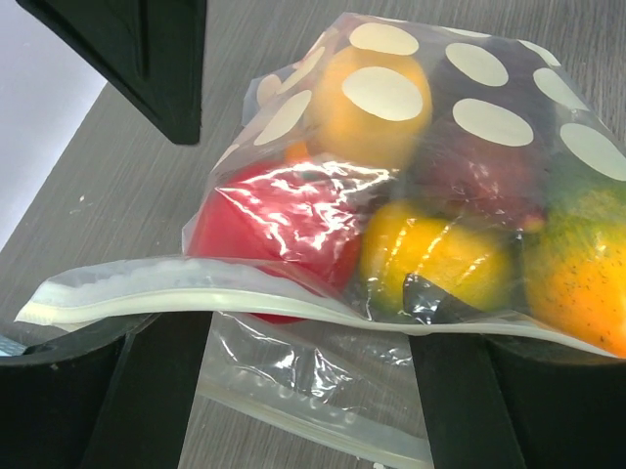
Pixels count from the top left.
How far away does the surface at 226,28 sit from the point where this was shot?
roughly 18.5 in
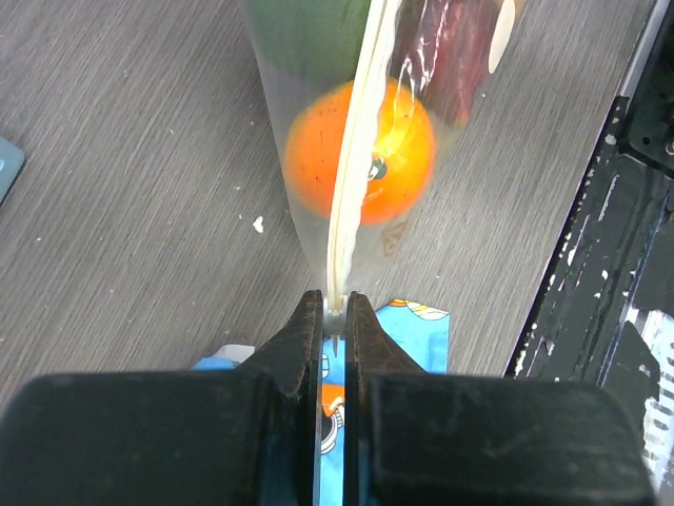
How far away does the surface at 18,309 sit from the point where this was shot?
roughly 9.5 in
